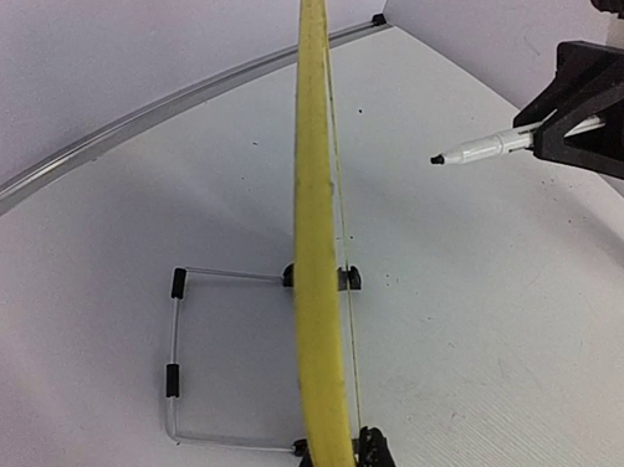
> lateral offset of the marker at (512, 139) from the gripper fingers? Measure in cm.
7.1 cm to the right
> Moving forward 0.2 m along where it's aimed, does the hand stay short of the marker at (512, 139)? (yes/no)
no
